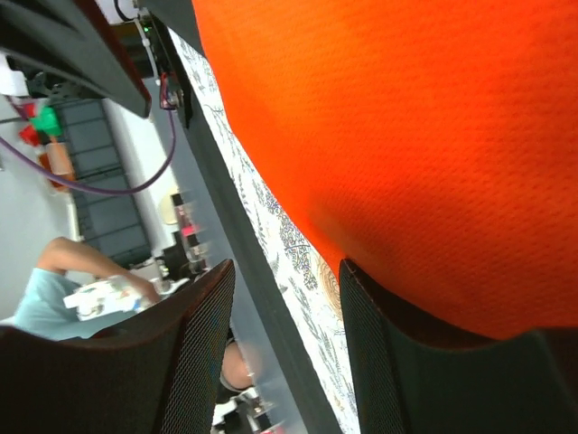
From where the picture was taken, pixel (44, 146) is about 2270 millimeters away.
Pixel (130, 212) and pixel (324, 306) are 2378 millimeters apart.
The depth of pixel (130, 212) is 2329 millimeters.
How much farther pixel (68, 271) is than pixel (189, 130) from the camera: 575 millimeters.
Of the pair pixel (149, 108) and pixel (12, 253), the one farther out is pixel (12, 253).
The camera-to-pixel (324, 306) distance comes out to 207 millimeters.
